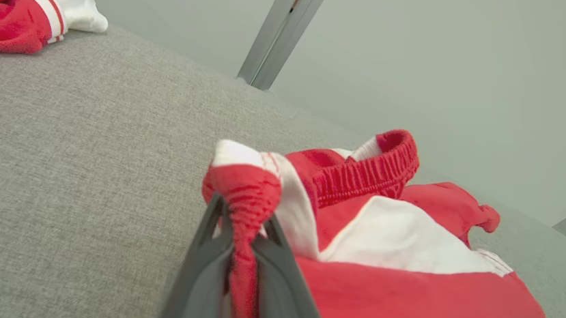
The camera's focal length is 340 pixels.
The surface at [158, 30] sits 0.608 m from the camera.
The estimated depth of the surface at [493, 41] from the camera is 0.687 m.
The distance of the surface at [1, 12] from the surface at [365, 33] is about 0.579 m.
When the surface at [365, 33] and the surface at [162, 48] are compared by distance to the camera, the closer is the surface at [162, 48].
